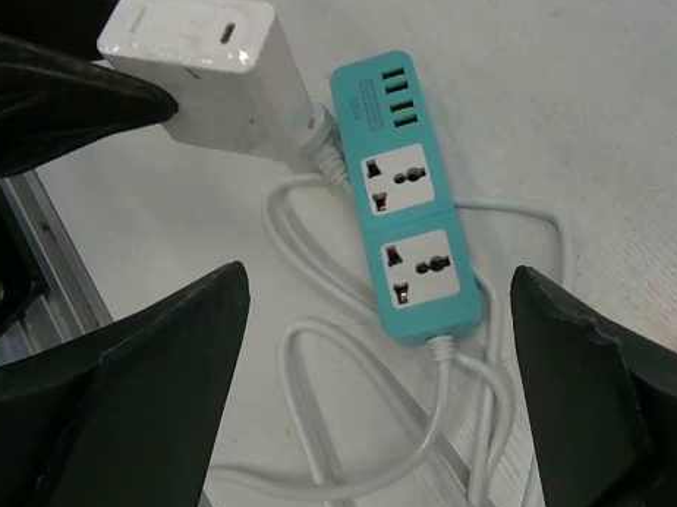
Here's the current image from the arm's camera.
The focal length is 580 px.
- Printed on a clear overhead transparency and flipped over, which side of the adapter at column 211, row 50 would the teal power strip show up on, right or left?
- left
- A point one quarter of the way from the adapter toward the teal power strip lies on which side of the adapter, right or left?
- right
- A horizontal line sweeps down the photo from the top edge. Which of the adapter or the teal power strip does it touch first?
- the adapter
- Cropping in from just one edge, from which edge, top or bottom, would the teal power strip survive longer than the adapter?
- top
